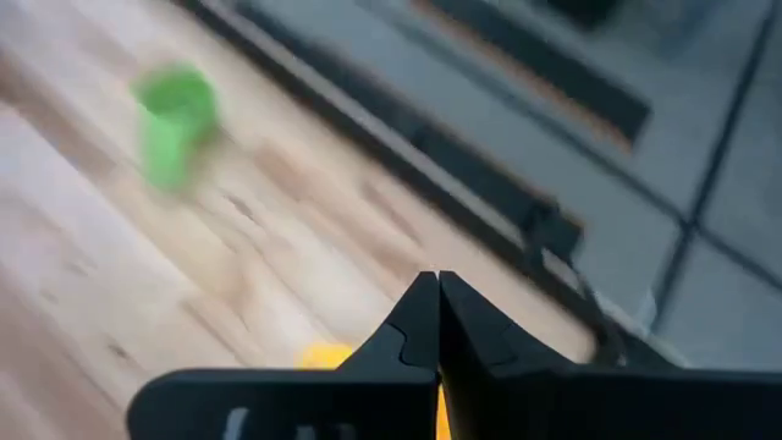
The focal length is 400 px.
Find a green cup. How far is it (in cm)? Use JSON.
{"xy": [175, 93], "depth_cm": 42.1}
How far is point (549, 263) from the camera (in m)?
0.429
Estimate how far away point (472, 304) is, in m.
0.084
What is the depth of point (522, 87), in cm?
193.1
